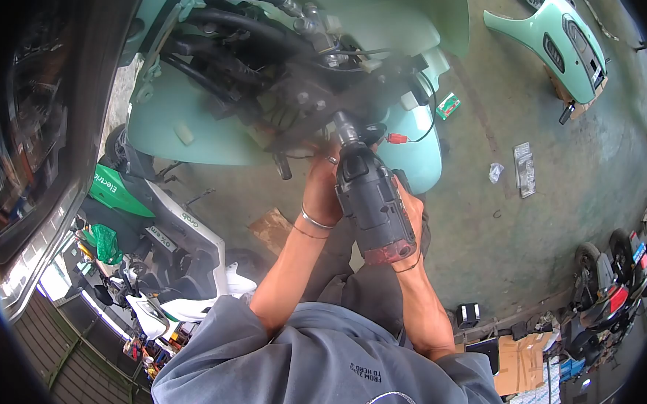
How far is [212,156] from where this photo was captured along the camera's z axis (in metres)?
0.317

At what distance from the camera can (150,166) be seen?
1.224 m

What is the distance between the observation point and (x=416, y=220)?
0.847ft

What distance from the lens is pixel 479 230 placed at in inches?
46.89

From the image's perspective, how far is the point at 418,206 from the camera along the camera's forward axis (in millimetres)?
266

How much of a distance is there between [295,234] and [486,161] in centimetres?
112.9

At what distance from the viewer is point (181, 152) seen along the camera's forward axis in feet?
0.907

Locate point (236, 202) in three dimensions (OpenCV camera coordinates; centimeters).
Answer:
(-64.6, 0.6, 159.0)

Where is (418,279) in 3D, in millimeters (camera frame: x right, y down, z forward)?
(131, 110, 286)

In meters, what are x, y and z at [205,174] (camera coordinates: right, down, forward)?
(-0.881, -0.196, 1.526)

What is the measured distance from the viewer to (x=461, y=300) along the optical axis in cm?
161.5

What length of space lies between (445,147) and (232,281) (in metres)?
1.543

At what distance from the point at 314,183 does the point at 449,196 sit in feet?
3.628

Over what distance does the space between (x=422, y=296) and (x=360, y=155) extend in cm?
23.3

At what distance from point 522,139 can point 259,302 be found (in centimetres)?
137.4

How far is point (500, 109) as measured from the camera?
79.7cm

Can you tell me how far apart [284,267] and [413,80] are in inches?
12.42

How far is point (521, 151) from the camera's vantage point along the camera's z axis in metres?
0.859
